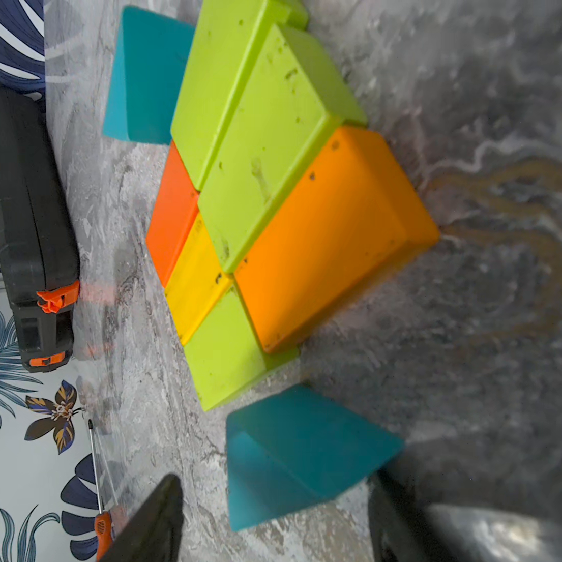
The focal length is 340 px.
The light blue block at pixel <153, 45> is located 0.150m from the end effector's fingertips.
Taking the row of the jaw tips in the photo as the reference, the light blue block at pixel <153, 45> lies above it.
